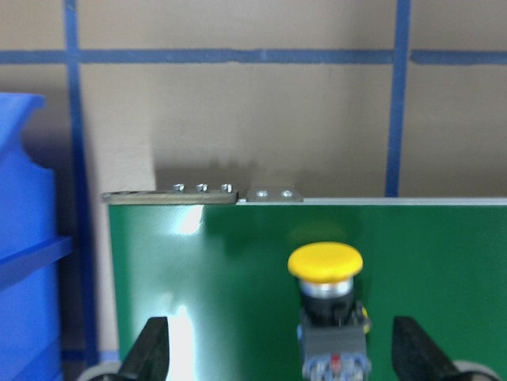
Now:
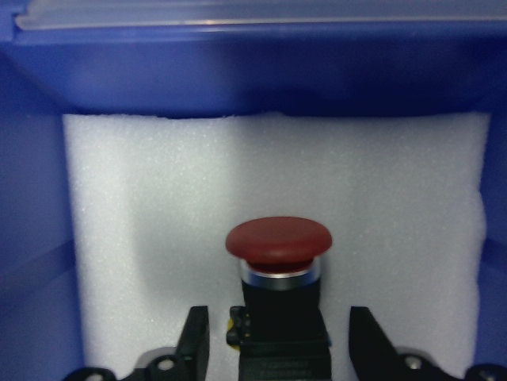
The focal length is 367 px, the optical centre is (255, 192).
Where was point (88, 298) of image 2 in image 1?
out of view
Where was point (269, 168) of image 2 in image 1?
out of view
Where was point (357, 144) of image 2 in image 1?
out of view
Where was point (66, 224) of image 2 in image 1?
out of view
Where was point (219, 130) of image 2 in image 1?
out of view
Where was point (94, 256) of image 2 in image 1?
out of view
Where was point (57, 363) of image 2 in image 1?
out of view
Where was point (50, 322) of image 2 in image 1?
out of view
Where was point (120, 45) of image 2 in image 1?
out of view
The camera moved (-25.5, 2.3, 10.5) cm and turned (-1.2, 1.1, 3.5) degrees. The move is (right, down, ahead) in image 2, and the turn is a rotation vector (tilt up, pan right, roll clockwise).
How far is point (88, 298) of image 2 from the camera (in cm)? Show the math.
Same point in image 1: out of view, so can't triangulate
Depth ≈ 16.0 cm
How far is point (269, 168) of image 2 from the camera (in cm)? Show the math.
Same point in image 1: out of view, so can't triangulate
Depth ≈ 15.2 cm
